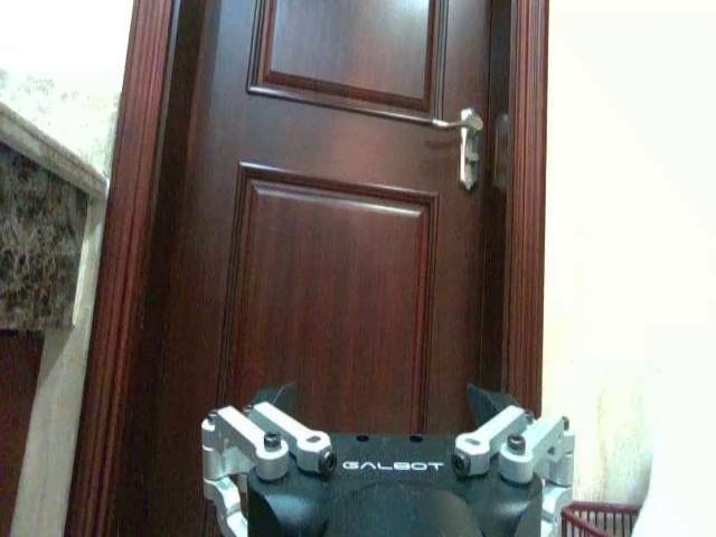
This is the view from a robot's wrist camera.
Pixel 169,187 has a depth from the camera of 75.2 centimetres.
The estimated depth of pixel 386,145 from the camera is 86.9 centimetres.
As far as I can tell, pixel 672,190 is 83.2 centimetres from the camera.
For pixel 542,207 versus pixel 443,132, closer to the camera is pixel 542,207.
